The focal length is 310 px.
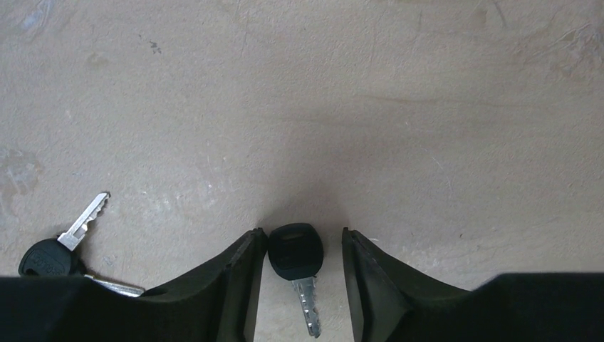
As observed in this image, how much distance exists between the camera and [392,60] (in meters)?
0.139

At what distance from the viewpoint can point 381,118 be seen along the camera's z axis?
14.3 centimetres

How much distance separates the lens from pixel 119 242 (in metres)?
0.151

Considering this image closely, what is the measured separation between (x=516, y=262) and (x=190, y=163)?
0.555ft

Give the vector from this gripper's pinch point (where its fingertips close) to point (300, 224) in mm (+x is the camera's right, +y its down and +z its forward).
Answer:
(-2, -2, 0)

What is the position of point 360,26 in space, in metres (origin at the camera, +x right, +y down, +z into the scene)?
(0.023, -0.066, 0.137)

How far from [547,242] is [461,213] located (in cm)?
4.8

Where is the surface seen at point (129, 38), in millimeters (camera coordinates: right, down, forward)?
(-79, -61, 136)

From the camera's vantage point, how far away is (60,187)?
0.480 ft

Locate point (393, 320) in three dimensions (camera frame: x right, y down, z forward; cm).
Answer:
(1.9, 3.3, 6.9)

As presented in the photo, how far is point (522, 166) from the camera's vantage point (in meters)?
0.148

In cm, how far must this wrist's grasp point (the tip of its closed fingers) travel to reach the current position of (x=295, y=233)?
0.5

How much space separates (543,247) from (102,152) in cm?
22.1

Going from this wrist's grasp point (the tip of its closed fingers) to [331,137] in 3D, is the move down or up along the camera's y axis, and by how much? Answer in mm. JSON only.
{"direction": "up", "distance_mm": 44}

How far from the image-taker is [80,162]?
14.5 centimetres

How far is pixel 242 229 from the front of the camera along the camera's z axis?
15.1cm

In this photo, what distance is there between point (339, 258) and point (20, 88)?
168 mm

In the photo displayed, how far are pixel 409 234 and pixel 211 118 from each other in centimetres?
11.0

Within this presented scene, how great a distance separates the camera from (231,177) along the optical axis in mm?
147

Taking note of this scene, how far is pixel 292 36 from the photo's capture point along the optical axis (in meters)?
0.137

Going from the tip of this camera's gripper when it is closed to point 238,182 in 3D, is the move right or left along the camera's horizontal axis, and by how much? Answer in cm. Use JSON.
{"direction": "left", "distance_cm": 3.1}

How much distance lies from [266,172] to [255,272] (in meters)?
0.046
